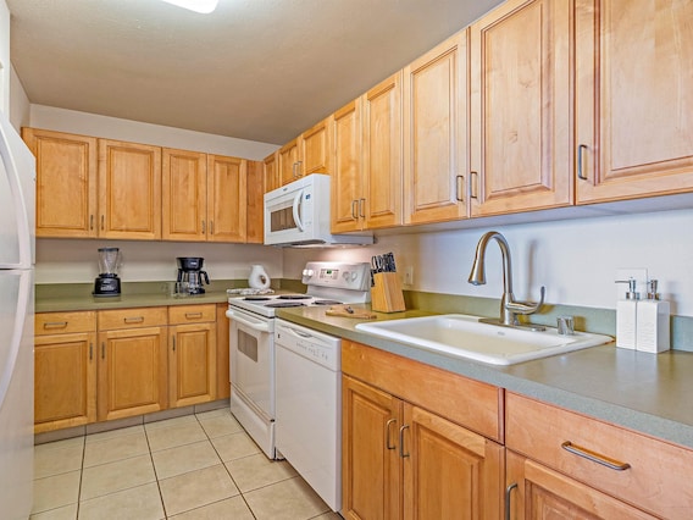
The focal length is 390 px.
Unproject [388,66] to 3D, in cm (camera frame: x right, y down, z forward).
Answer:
(24, -112, 224)

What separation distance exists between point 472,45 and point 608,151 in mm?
661

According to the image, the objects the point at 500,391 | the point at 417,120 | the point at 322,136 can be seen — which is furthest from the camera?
the point at 322,136

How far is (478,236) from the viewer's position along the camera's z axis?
1803 mm

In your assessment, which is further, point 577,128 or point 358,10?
point 358,10

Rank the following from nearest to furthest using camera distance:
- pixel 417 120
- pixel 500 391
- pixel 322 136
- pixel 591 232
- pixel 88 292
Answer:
pixel 500 391
pixel 591 232
pixel 417 120
pixel 322 136
pixel 88 292

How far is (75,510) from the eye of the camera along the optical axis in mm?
1785

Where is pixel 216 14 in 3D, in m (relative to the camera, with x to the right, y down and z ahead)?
(-0.59, -1.12, 1.78)

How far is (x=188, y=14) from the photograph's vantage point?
5.86ft

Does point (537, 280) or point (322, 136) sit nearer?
point (537, 280)

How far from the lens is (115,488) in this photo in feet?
6.41

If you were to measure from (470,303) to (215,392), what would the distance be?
2059mm

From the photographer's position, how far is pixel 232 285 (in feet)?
11.8

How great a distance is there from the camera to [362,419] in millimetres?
1464

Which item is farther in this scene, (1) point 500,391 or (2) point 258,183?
(2) point 258,183

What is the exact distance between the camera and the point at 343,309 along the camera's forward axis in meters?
1.98

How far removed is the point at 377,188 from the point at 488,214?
649mm

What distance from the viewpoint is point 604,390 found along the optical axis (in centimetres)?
82

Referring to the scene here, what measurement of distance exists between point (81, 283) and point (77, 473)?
142 cm

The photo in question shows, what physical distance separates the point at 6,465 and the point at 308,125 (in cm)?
277

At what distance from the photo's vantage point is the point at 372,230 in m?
2.00

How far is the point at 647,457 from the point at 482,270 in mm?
815

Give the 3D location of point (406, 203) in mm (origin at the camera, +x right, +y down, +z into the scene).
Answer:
(267, -250, 1712)
